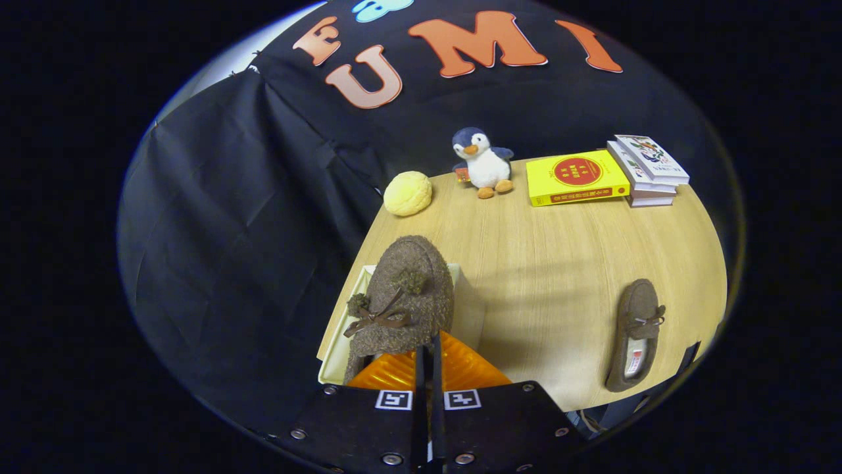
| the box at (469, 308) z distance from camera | 299 mm |
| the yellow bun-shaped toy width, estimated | 150 mm |
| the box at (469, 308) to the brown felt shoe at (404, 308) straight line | 184 mm |
